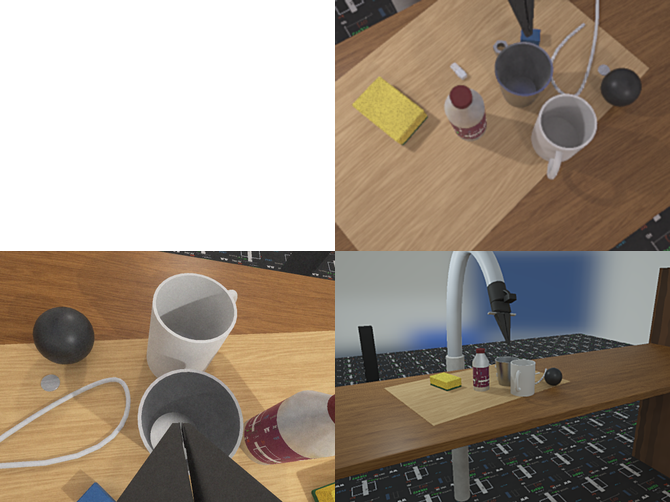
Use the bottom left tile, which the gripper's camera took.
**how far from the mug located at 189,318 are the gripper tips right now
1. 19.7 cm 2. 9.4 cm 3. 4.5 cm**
1

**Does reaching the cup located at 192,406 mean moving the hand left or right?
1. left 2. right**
2

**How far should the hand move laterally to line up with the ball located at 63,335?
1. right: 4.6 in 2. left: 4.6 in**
2

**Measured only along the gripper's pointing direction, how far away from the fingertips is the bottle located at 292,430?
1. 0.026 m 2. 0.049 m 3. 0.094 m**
2

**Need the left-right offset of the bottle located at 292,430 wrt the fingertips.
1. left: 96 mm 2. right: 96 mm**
2

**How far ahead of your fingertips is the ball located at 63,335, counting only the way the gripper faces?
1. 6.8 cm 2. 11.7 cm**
2

